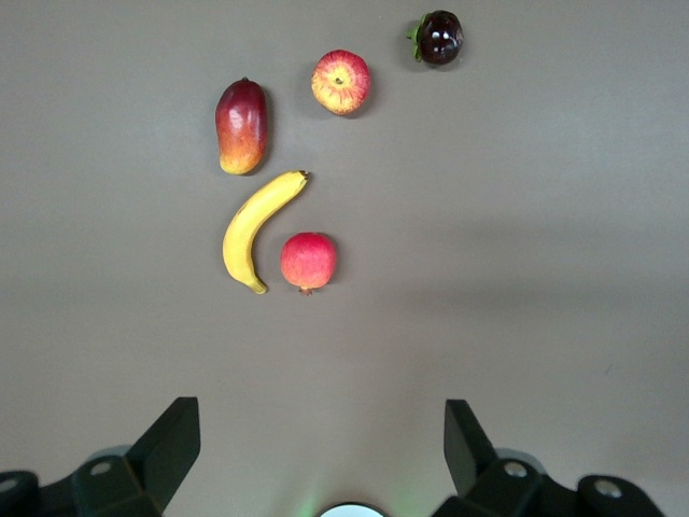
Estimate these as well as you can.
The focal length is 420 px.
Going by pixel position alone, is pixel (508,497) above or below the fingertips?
Pixel (508,497) appears below the fingertips in the image.
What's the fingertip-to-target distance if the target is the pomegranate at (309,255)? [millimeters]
Looks like 397 millimeters.
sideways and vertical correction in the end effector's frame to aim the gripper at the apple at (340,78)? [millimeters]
Shift 1 millimeter right and 257 millimeters up.
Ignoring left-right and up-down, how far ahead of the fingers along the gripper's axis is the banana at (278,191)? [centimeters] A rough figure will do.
42 centimeters.
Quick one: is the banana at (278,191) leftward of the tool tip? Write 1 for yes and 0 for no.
1
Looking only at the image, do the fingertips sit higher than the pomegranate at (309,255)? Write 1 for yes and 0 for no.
0.
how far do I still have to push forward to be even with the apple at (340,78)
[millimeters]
I'd say 369 millimeters.
